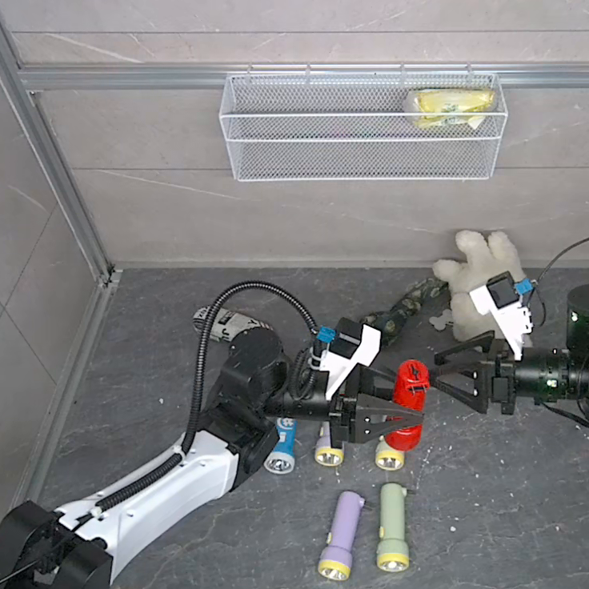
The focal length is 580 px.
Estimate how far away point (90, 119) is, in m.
1.014
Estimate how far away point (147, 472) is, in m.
0.538
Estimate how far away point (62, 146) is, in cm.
105.1
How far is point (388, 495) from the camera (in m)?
0.888
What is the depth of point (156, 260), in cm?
126.8
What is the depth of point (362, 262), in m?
1.228
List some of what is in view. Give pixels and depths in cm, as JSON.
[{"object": "lower green flashlight", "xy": [392, 553], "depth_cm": 82.1}, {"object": "lower purple flashlight", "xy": [334, 565], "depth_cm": 81.9}, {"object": "yellow packet in basket", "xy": [434, 109], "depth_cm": 86.8}, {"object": "white wire mesh basket", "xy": [403, 126], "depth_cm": 91.5}]
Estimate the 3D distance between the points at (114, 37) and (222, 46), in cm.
16.8
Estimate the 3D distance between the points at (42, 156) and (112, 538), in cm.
80.8
